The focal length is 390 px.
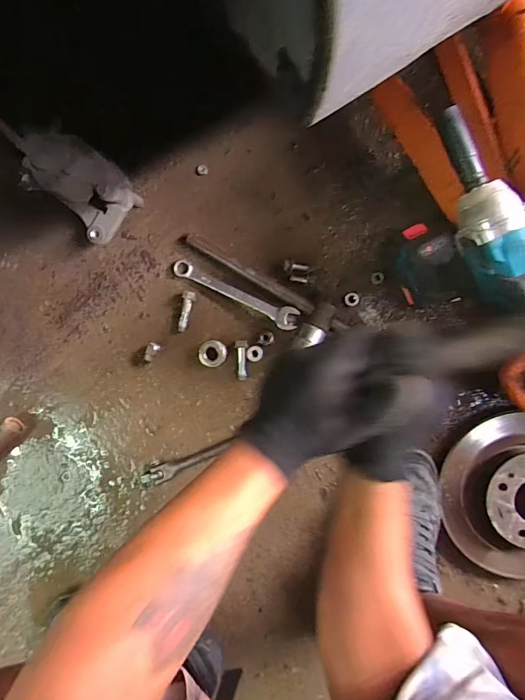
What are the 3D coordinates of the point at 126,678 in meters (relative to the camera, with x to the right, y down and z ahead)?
(-0.080, 0.193, 0.228)

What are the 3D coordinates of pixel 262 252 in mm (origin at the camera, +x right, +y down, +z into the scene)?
(0, -150, 605)

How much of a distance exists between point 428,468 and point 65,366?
1.845 ft

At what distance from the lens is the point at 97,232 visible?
1.840 ft

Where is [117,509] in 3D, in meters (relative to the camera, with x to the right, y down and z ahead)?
(-0.227, 0.250, 0.609)

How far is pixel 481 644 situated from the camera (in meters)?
0.324

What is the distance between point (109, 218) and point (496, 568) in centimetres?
74.9

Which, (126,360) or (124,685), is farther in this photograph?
(126,360)

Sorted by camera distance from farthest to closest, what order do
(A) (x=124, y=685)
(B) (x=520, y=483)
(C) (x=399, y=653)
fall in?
(B) (x=520, y=483), (C) (x=399, y=653), (A) (x=124, y=685)

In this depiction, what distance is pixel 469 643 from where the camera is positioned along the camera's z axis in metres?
0.322

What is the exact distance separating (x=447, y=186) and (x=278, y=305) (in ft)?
0.902

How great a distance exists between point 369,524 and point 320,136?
21.10 inches

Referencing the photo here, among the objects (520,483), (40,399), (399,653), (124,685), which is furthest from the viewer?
(40,399)

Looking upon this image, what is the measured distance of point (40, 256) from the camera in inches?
23.76

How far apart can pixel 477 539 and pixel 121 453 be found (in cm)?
54.2

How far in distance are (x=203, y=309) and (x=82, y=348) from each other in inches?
7.81

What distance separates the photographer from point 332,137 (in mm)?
592

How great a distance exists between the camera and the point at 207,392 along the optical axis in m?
0.606

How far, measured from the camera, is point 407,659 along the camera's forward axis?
30.1 cm

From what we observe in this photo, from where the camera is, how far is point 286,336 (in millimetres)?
587

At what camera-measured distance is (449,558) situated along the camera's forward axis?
0.603m

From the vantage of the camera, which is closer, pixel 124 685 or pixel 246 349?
pixel 124 685
